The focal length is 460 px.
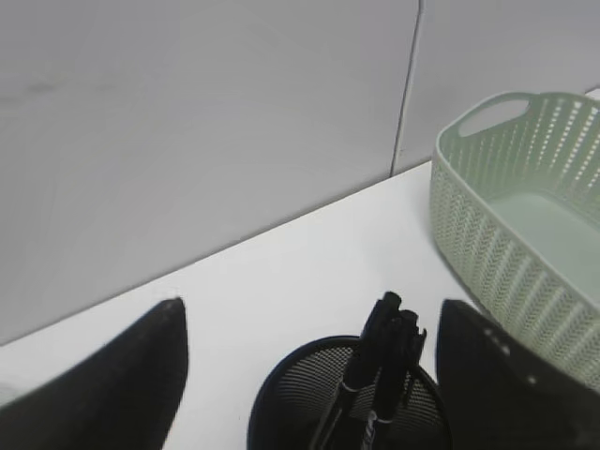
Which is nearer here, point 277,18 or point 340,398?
point 340,398

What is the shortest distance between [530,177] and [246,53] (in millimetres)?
258

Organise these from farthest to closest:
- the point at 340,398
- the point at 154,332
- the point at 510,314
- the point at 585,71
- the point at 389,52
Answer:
the point at 585,71, the point at 389,52, the point at 510,314, the point at 340,398, the point at 154,332

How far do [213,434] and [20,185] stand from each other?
0.575ft

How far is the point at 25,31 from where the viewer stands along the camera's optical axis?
19.9 cm

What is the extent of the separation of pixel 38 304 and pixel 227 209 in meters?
0.136

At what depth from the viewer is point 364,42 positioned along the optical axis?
0.984 feet

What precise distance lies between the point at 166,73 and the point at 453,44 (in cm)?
21.5

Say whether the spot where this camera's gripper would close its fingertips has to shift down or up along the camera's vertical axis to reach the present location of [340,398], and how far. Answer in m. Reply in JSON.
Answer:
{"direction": "down", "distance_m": 0.046}

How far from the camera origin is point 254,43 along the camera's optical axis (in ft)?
0.850

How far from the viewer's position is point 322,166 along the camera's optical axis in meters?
0.360

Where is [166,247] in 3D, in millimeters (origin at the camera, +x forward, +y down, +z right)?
(329, 27, -95)

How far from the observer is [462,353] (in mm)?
101

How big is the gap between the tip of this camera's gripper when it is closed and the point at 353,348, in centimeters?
8.8

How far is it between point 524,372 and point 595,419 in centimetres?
1.5

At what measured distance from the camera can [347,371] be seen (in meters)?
0.193

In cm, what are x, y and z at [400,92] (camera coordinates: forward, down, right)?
(34.9, -8.8, 7.6)

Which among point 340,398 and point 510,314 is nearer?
point 340,398

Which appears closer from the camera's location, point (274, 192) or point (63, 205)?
point (63, 205)

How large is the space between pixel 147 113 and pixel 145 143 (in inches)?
0.77

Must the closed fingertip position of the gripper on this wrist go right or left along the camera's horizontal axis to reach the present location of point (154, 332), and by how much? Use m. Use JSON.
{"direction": "left", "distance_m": 0.033}

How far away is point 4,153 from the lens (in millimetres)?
228

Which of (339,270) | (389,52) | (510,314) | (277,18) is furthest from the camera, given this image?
(339,270)

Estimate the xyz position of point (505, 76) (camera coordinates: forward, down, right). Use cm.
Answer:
(40.6, -11.5, 18.0)

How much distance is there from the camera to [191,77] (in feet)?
0.830

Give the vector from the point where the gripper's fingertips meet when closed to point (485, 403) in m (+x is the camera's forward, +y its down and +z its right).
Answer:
(-0.029, 0.007, 0.034)

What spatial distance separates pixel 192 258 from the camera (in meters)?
0.351
